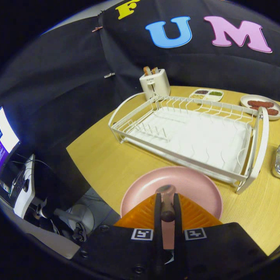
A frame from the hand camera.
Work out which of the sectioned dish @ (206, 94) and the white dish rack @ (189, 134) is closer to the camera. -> The white dish rack.
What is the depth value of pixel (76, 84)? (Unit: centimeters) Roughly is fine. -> 82 centimeters.
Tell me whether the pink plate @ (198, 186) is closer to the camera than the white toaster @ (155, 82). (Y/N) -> Y.
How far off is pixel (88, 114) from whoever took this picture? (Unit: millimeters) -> 992 millimeters.
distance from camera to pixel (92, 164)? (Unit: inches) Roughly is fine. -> 16 inches.
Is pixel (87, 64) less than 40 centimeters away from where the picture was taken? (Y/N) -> N.
